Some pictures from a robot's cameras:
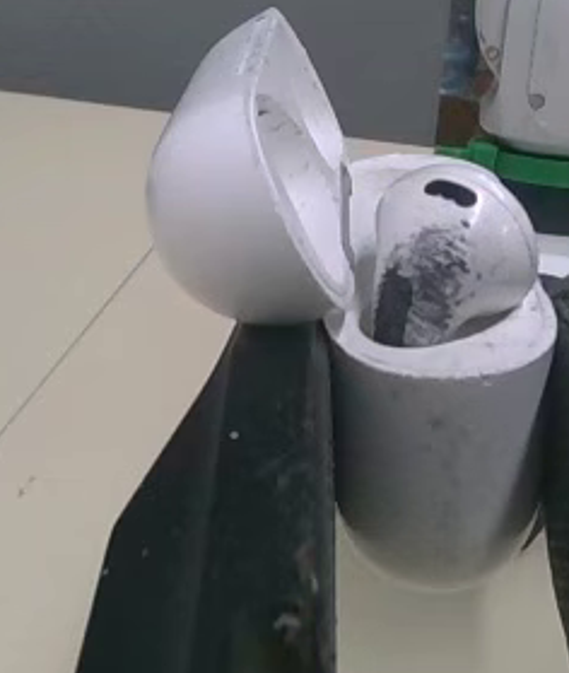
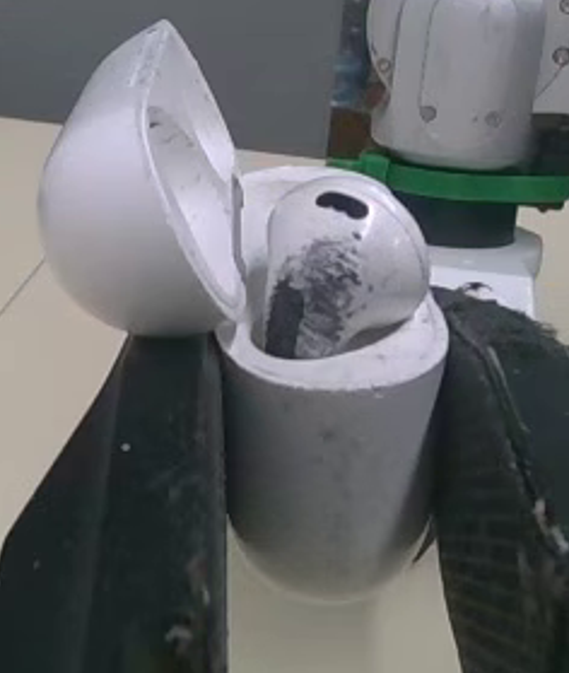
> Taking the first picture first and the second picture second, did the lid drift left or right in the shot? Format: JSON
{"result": "left"}
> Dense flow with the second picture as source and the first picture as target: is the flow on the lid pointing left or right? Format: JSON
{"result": "right"}
